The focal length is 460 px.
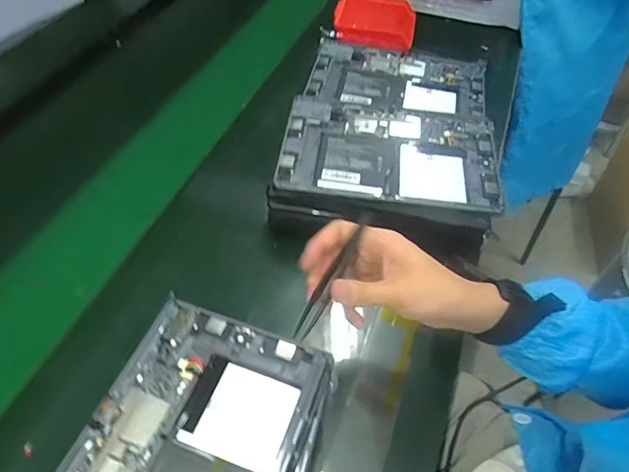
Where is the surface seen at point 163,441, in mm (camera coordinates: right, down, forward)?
(-124, 169, 385)

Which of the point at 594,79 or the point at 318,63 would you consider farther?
the point at 594,79

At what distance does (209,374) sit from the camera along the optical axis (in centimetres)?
42.1

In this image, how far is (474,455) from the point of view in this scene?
0.501 meters

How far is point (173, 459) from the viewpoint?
37.6cm

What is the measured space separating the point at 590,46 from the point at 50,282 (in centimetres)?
108.8

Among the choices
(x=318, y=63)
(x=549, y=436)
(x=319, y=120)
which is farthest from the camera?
(x=318, y=63)

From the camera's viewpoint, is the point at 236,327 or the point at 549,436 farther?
the point at 549,436

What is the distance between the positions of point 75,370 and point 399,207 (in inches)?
14.60

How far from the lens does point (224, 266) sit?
0.561 m

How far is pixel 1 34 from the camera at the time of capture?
0.665 m

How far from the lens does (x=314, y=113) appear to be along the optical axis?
23.42 inches

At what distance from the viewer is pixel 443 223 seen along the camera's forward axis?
1.618 ft

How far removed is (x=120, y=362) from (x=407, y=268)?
1.032 feet

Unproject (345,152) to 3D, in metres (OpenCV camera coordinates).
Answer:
(0.037, -0.100, 0.552)

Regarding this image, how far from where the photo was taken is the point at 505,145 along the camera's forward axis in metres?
1.033

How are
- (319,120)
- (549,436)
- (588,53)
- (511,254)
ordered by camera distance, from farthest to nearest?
(511,254)
(588,53)
(319,120)
(549,436)

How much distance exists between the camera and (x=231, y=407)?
40.4cm

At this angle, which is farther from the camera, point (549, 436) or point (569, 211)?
point (569, 211)

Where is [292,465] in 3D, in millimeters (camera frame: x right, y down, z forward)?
(-18, 190, 383)

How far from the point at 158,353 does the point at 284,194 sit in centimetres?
20.5

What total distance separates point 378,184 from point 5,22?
1.913ft

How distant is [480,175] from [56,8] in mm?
704
